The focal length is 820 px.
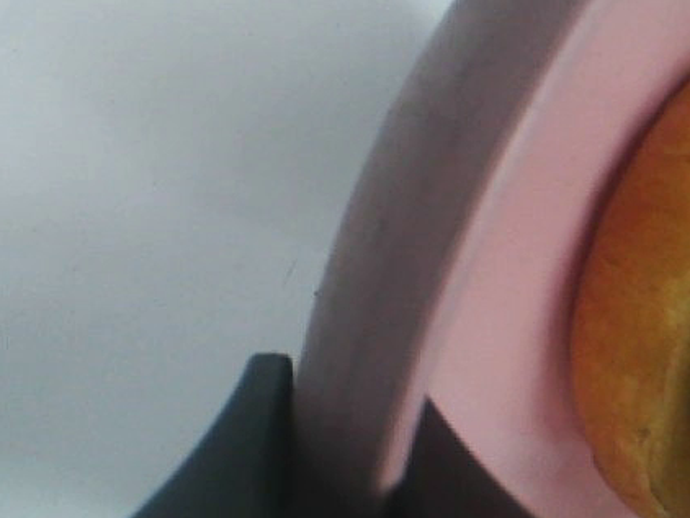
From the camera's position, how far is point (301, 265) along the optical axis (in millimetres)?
316

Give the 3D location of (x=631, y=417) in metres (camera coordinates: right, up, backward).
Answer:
(0.045, -0.025, -0.132)

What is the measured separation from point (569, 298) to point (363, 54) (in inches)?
6.89

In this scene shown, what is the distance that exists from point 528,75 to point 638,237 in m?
0.069

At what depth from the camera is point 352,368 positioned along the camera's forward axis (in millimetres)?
82

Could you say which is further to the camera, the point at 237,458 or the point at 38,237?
the point at 38,237

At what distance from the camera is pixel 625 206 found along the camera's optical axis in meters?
0.136

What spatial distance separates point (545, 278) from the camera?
0.449ft

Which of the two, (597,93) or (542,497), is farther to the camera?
(542,497)

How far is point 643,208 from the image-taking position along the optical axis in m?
0.133

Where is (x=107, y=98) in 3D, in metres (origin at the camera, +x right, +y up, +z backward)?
(-0.070, 0.047, -0.236)

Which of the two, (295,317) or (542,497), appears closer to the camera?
(542,497)

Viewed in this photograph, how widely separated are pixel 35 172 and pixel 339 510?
0.178 m

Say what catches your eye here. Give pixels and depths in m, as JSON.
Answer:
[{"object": "burger", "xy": [667, 330], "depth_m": 0.127}]

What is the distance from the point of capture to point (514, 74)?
7.4 centimetres

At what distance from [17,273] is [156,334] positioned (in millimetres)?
57

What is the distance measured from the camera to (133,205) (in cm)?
25.6

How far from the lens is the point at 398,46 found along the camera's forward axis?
0.303 meters
